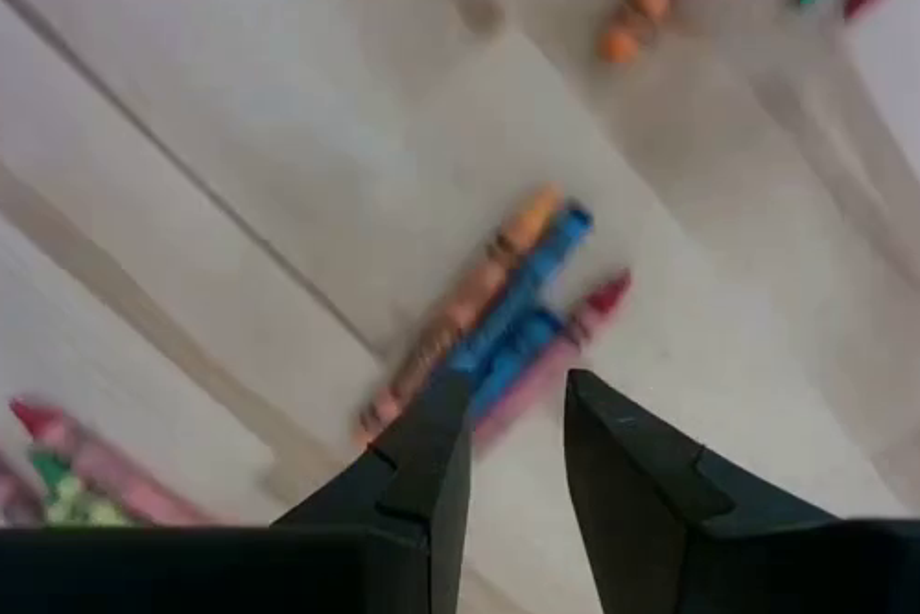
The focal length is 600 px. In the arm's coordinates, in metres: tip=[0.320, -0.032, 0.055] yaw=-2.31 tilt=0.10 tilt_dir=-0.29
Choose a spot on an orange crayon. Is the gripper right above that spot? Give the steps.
Orange crayon: pixel (478, 288)
Spot straight below the gripper: (525, 318)
Offset right in the image ≈ -0.013 m
Offset up in the image ≈ 0.008 m
Image right, in the arm's axes = (cos(yaw), sin(yaw)) = (cos(-2.31), sin(-2.31)) = (-0.674, -0.739)
Image up, in the arm's axes = (-sin(yaw), cos(yaw)) = (0.739, -0.674)
Move = offset right × image right + offset up × image up = -0.013 × (-0.674, -0.739) + 0.008 × (0.739, -0.674) = (0.015, 0.004) m
New position = tip + move = (0.320, -0.032) + (0.015, 0.004) = (0.335, -0.028) m
Length of the move = √(0.015² + 0.004²) = 0.016 m
Lined up (within 0.02 m)? 0.016 < 0.02, so yes
